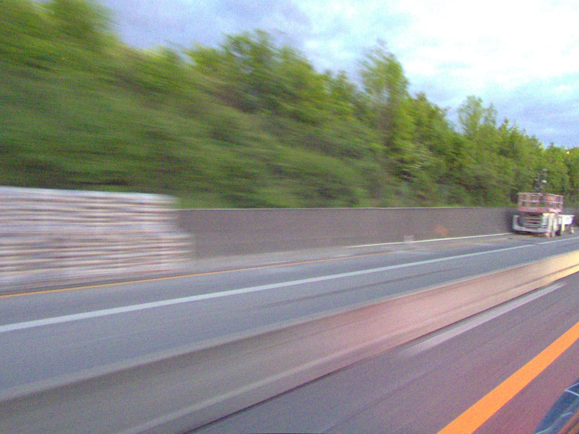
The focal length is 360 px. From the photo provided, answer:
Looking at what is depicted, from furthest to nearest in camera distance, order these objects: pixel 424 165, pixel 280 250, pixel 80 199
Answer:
pixel 424 165
pixel 280 250
pixel 80 199

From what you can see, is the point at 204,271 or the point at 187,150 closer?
the point at 204,271

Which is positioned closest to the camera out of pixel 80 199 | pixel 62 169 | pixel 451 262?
pixel 80 199

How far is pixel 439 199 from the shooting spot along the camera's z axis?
24.4 m

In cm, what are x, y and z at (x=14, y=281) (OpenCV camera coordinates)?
(-494, 112, 646)

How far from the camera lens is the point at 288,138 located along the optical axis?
17002 millimetres

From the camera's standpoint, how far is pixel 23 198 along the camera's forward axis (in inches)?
263

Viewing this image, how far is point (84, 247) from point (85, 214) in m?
0.65

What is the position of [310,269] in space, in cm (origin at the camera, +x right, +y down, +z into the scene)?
(54, 131, 925)

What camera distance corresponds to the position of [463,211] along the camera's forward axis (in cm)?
2197

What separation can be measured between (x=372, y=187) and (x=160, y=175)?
12.5 m

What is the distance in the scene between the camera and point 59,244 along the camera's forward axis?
6.98m

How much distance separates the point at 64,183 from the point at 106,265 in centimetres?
514

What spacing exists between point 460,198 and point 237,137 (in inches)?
703

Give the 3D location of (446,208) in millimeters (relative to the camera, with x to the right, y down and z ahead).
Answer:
(8965, -457, 20540)

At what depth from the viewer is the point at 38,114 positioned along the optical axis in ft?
32.1

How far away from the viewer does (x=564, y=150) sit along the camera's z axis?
54.7 metres

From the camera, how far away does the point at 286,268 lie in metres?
9.57

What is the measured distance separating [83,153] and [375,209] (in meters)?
11.5

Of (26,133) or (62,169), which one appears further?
(62,169)

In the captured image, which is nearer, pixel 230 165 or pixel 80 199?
pixel 80 199

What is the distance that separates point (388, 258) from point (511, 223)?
20.3 m

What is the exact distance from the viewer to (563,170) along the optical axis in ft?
147
